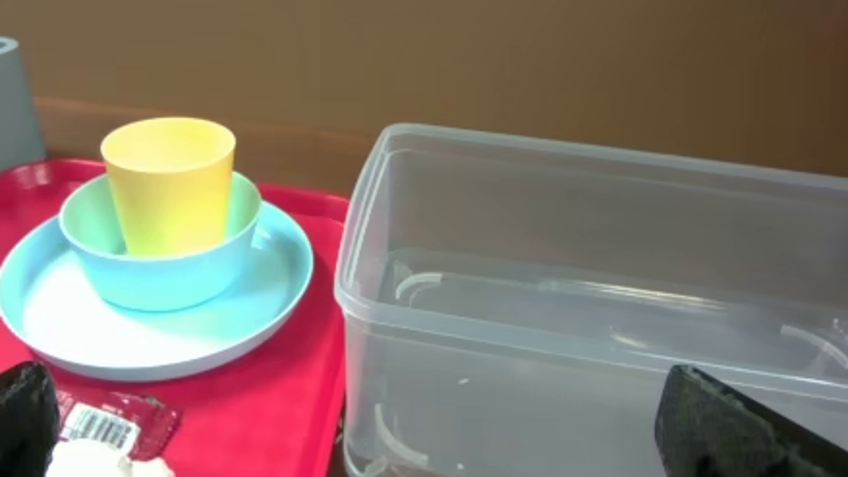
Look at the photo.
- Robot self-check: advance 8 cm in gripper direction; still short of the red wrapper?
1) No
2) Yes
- 2
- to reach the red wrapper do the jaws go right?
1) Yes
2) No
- 2
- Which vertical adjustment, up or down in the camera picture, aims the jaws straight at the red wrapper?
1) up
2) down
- 2
